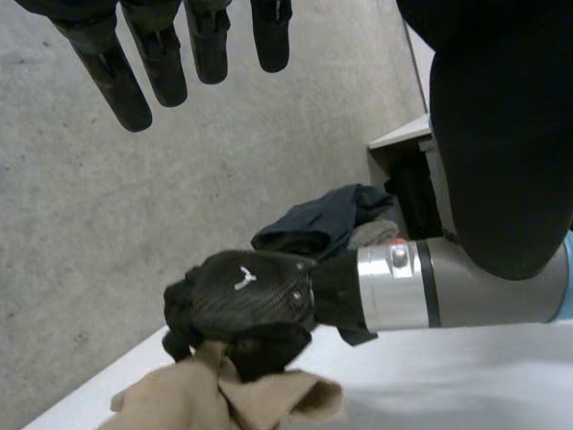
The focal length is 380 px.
### Which is nearer to the camera, would you say: the spot at (329, 53) or the spot at (137, 265)?
spot at (137, 265)

### Which is nearer to the camera, would you say: the spot at (158, 230) or the spot at (217, 195)?
spot at (158, 230)

### Which is nearer to the camera, would you say: the spot at (572, 389) or the spot at (103, 129)?
spot at (572, 389)

### Q: distance between the spot at (158, 230) and the spot at (572, 389)? Use mm. Just the number.
730

### Could you estimate how far the spot at (418, 207) is from the camera? Use mm. Just the number.
1830

### What is the true 3D distance from the spot at (103, 129) to the spot at (137, 265)? Use mm. Just the number.
280

